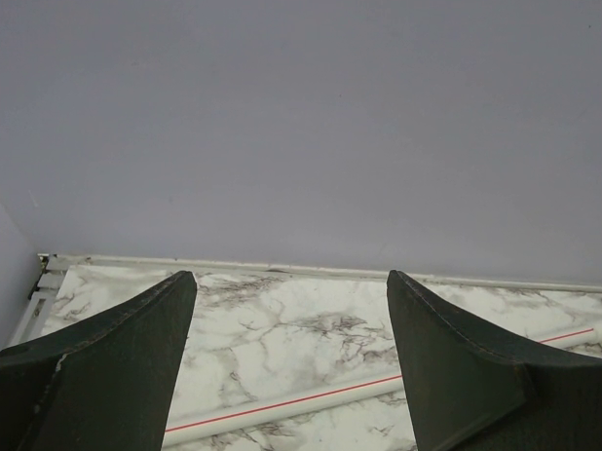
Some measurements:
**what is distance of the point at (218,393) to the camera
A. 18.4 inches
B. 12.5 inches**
A. 18.4 inches

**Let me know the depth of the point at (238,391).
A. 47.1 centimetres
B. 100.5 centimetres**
A. 47.1 centimetres

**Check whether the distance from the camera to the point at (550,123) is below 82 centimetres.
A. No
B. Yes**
B. Yes

